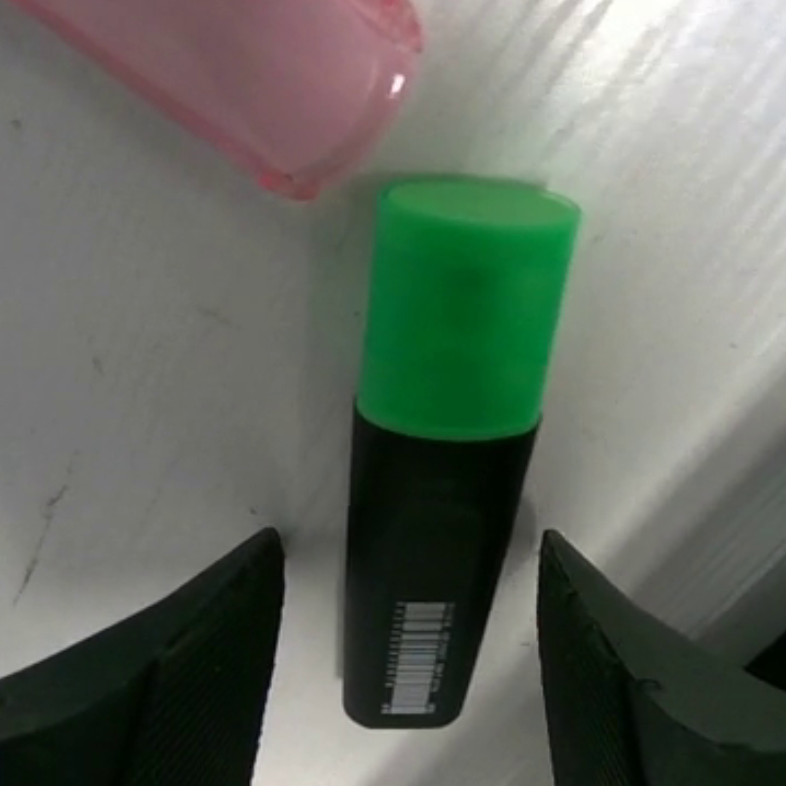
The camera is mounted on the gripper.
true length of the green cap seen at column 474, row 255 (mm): 35
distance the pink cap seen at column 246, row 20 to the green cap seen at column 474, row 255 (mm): 36
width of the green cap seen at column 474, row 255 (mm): 25
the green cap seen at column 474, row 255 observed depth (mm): 105
